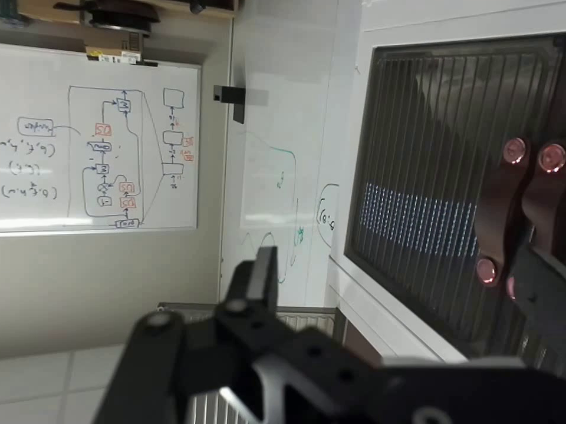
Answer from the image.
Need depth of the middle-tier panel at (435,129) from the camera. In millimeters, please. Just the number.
312
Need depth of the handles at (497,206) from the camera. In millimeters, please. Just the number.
240
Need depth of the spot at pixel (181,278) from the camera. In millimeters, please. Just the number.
2812
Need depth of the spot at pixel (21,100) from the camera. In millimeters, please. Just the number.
2274
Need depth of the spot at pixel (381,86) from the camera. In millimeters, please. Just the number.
381
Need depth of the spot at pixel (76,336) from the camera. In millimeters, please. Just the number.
2672
